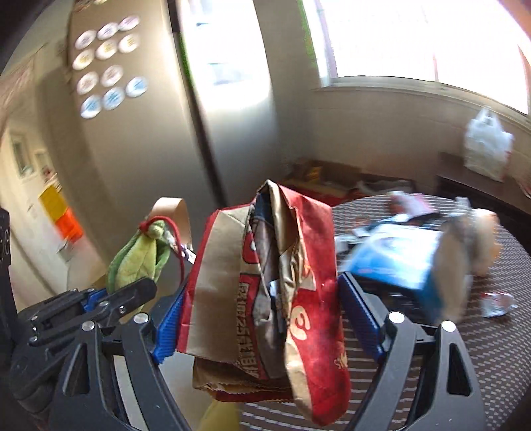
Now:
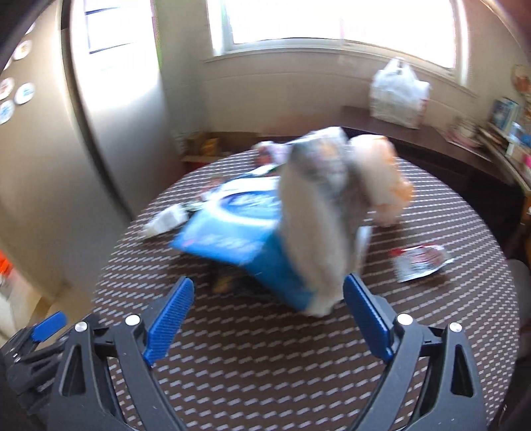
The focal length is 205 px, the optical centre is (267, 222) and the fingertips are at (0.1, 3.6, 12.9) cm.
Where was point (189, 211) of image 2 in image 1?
[348, 243]
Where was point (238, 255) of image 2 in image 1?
[409, 285]
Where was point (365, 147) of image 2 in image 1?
[482, 219]
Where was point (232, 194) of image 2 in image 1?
[388, 237]
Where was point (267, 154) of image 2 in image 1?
[399, 203]
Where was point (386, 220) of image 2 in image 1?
[480, 271]
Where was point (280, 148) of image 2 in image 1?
[409, 199]
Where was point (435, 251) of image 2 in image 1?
[506, 298]
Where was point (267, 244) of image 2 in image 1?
[428, 279]
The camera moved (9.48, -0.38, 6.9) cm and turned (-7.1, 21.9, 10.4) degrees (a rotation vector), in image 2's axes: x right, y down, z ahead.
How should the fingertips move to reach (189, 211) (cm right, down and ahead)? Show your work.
In image 1: (348, 243)
Lens distortion: too large to triangulate
Depth by eye ≈ 23.7 cm
Right of the camera ≈ -9.6 cm
Down from the camera ≈ -1.4 cm
From the fingertips = (right, down, depth) - fingertips = (-9.6, -1.4, 23.7) - (0.1, 3.6, 12.9) = (-9.7, -5.0, 10.8) cm
Between the fingers? no
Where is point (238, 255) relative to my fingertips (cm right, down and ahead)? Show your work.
In image 1: (409, 285)
Lens distortion: too large to triangulate
Depth by eye ≈ 13.5 cm
Right of the camera = (x - centre x) * depth / focal length = (238 - 267) * 13.5 / 205 = -1.9 cm
Down from the camera = (y - centre y) * depth / focal length = (255 - 222) * 13.5 / 205 = 2.2 cm
From the fingertips = (right, down, depth) - fingertips = (-1.9, 2.2, 13.5) - (0.1, 3.6, 12.9) = (-2.0, -1.4, 0.6) cm
Between the fingers? maybe
